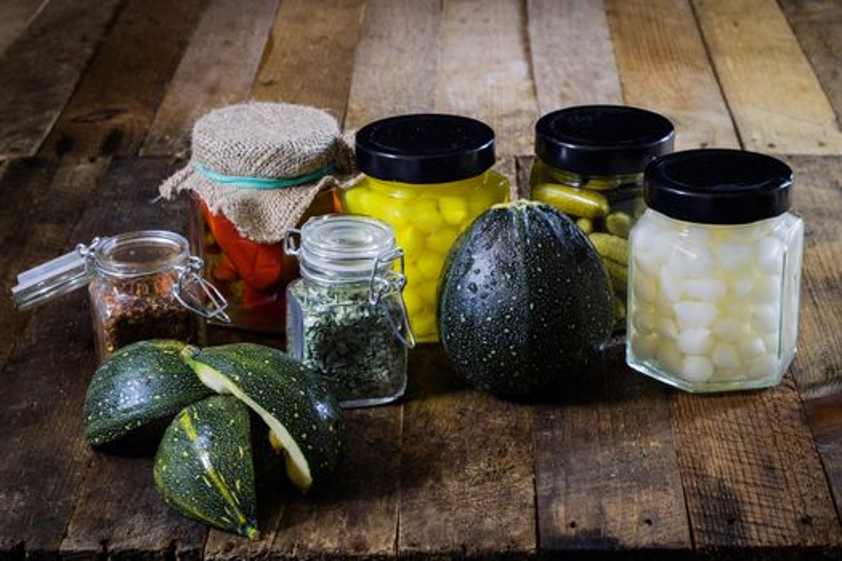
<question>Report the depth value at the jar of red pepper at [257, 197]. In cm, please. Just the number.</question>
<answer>121.2</answer>
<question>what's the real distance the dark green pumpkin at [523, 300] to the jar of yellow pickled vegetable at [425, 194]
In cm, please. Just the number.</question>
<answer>9.6</answer>
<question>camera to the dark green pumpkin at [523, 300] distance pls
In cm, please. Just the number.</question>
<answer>113.1</answer>
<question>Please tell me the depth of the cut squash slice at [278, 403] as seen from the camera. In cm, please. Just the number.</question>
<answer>107.2</answer>
